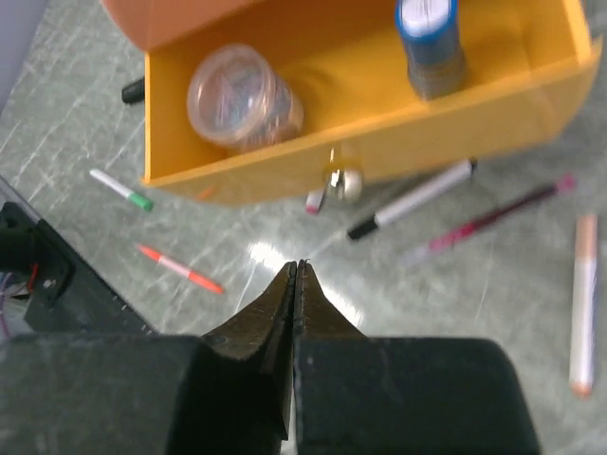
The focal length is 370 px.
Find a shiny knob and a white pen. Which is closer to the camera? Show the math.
Shiny knob: at (344, 182), depth ≈ 19.7 cm
White pen: at (586, 231), depth ≈ 26.3 cm
Comparison: 19.7 < 26.3
Answer: shiny knob
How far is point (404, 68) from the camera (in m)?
0.233
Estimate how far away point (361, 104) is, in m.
0.242
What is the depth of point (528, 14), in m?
0.185
